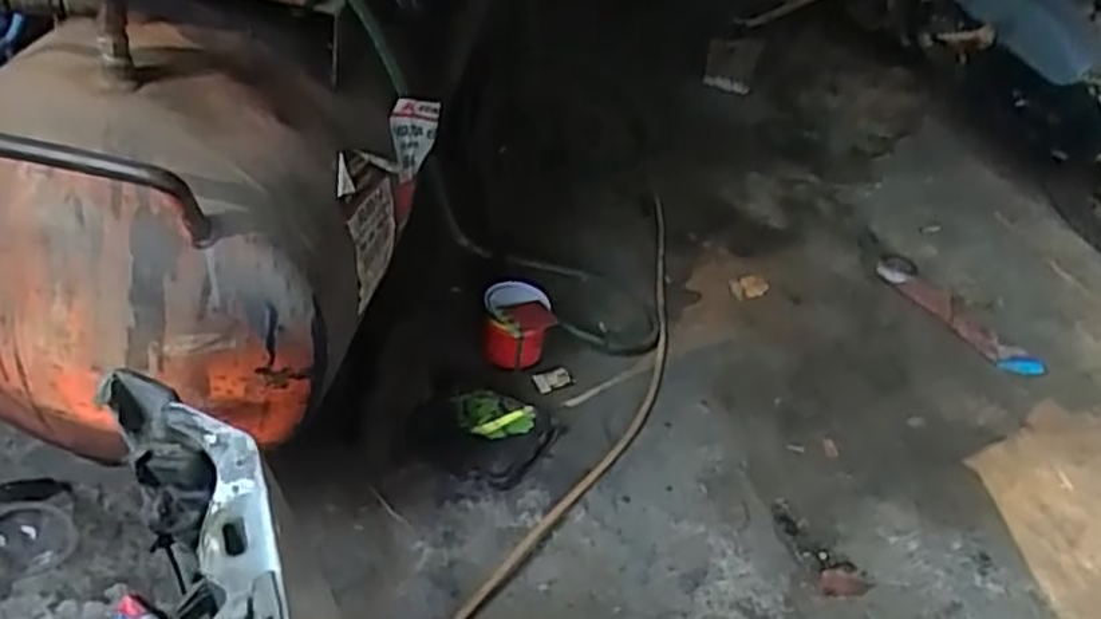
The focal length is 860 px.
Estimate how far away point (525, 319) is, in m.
0.93
